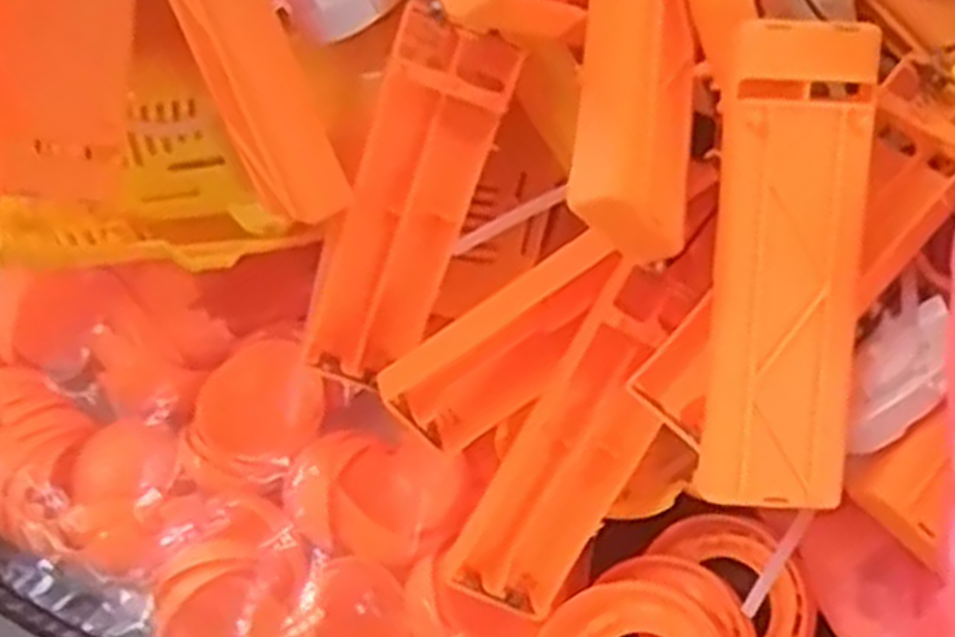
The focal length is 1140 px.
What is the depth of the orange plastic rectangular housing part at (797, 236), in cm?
26.3
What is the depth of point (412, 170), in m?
0.311
